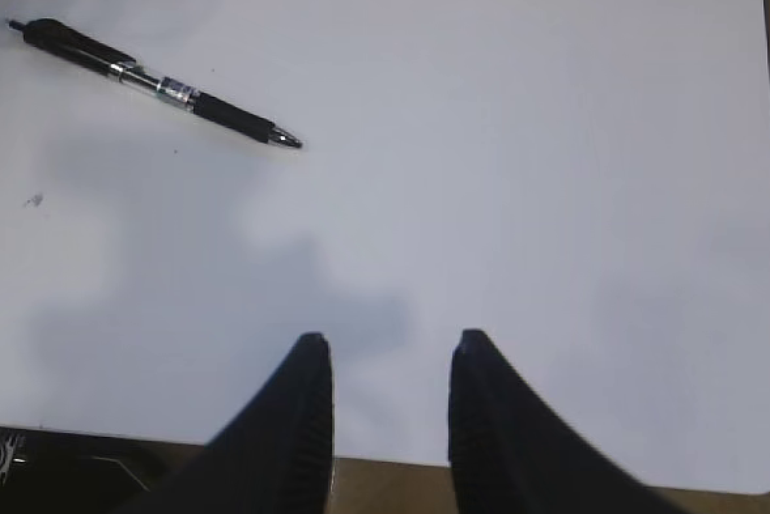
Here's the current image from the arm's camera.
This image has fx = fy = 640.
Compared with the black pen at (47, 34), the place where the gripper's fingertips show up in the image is lower.
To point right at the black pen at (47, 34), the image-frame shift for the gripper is up.
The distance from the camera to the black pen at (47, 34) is 30.3 centimeters.
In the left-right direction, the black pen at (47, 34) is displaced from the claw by 15.5 centimeters left.
